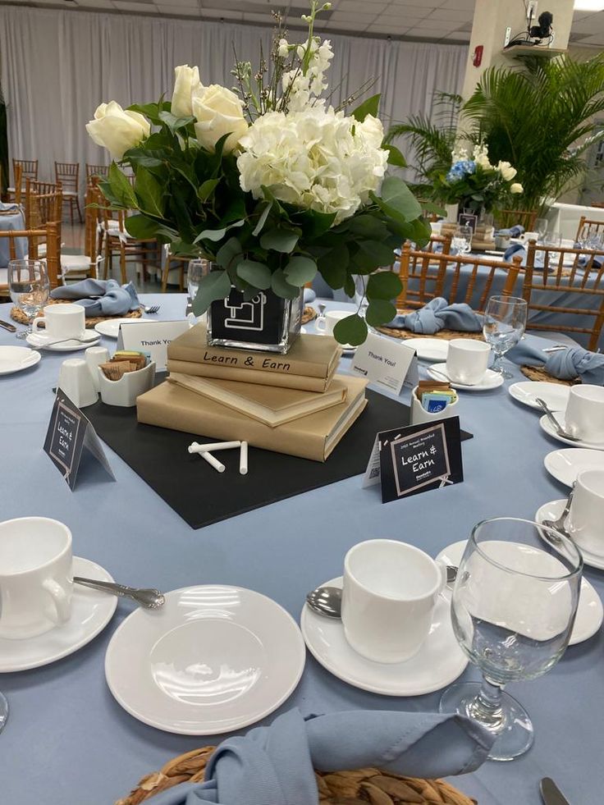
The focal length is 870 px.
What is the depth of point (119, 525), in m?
0.857
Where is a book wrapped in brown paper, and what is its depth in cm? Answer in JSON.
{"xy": [248, 428], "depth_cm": 103.6}
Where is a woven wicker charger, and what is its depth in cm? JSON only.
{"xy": [327, 785], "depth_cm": 55.4}
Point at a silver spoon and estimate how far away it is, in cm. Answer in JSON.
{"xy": [334, 597], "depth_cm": 73.5}
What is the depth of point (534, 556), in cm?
69.3
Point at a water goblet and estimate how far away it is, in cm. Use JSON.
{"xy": [510, 620], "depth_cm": 63.8}
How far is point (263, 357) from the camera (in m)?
1.066
